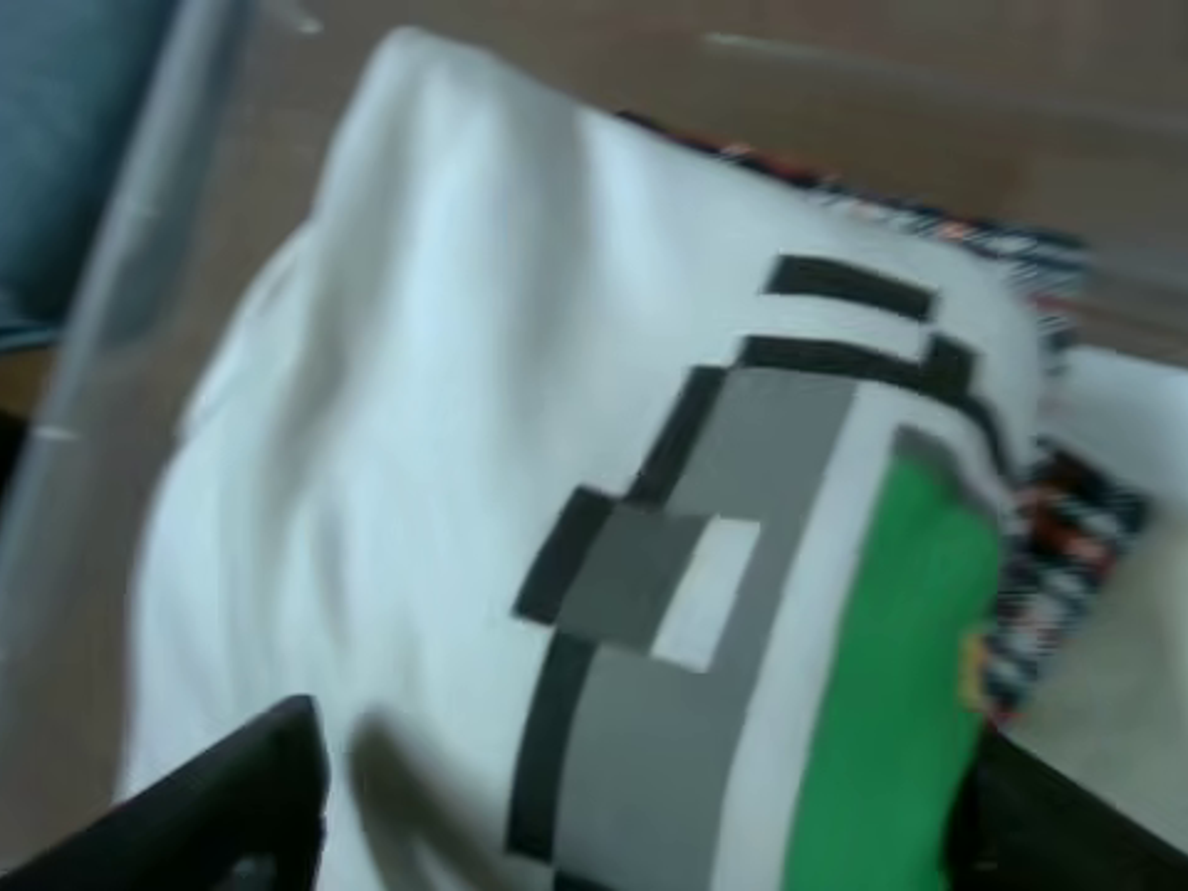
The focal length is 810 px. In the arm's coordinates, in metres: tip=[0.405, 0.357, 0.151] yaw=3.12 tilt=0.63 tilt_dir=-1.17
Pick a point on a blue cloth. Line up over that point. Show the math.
Blue cloth: at (1, 120)
Going straight down, the gripper lands at: (784, 630)
Gap right in the image ≈ -0.284 m
Gap up in the image ≈ 0.184 m
Image right, in the arm's axes = (cos(yaw), sin(yaw)) = (cos(3.12), sin(3.12)) = (-1.000, 0.022)
Image up, in the arm's axes = (-sin(yaw), cos(yaw)) = (-0.022, -1.000)
Move = gap right * image right + gap up * image up = -0.284 * (-1.000, 0.022) + 0.184 * (-0.022, -1.000) = (0.280, -0.190) m
New position = tip + move = (0.405, 0.357) + (0.280, -0.190) = (0.685, 0.167) m
Distance to move = sqrt(0.280^2 + (-0.190)^2) = 0.338 m
Lined up already (within 0.02 m)? 0.338 >= 0.02, so no
